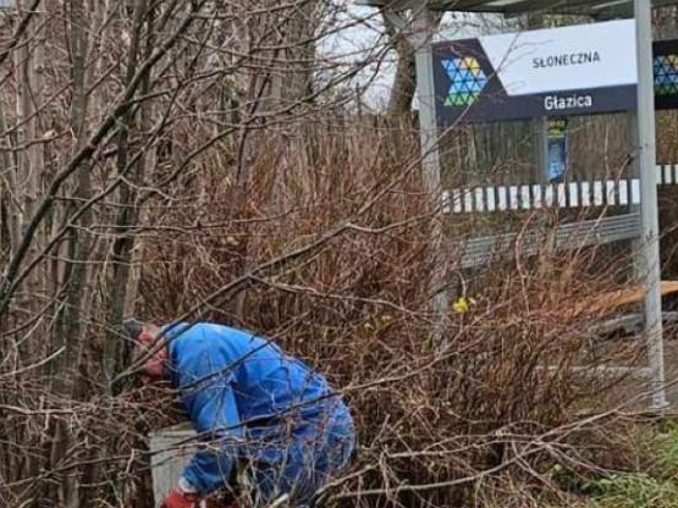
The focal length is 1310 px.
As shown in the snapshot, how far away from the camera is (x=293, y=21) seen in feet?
17.8

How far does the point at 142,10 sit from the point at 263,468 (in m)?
1.63

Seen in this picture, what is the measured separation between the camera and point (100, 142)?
3.82 m

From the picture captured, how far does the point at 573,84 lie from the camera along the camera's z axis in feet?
25.0

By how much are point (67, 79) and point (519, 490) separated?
253 cm

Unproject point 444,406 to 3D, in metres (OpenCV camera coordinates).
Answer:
(0.44, 0.64, 5.49)

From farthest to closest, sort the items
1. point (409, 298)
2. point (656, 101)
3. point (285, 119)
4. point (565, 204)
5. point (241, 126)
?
point (656, 101), point (565, 204), point (409, 298), point (285, 119), point (241, 126)

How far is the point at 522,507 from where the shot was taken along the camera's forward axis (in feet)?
17.9

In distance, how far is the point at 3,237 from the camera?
4.40 meters

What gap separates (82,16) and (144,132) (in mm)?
462

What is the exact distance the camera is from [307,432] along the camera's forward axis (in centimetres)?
458

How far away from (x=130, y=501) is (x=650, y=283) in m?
3.59

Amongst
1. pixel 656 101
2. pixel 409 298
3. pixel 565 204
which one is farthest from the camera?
pixel 656 101

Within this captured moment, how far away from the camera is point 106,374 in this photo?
4261 mm

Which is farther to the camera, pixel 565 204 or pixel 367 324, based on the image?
pixel 565 204

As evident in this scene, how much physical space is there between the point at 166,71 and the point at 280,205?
69.3 inches

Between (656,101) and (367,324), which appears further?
(656,101)

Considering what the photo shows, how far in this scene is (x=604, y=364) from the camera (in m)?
6.13

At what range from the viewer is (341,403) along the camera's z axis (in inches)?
183

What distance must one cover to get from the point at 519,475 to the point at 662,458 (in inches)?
36.8

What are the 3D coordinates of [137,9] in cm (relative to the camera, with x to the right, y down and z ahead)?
(-59, -71, 382)

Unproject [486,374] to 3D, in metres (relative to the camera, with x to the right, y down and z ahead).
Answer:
(0.64, 0.52, 5.69)

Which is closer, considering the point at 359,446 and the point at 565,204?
the point at 359,446
